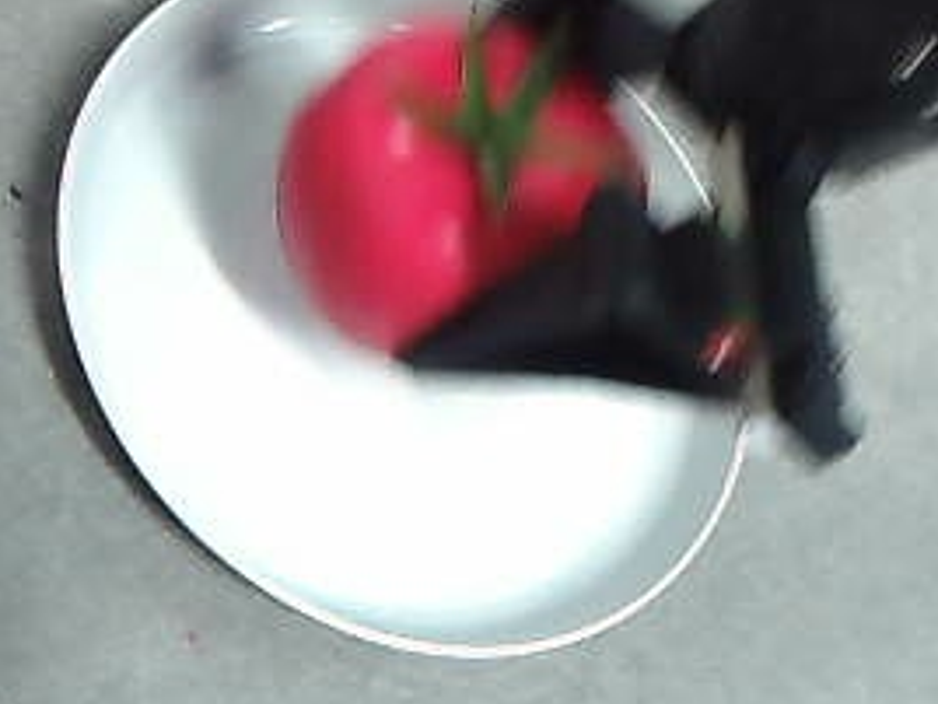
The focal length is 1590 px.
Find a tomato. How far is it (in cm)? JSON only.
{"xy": [453, 155], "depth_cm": 33.2}
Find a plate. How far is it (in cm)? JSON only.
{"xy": [428, 513], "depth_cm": 39.0}
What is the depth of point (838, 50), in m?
0.287
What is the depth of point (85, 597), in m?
0.348
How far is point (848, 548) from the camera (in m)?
0.451
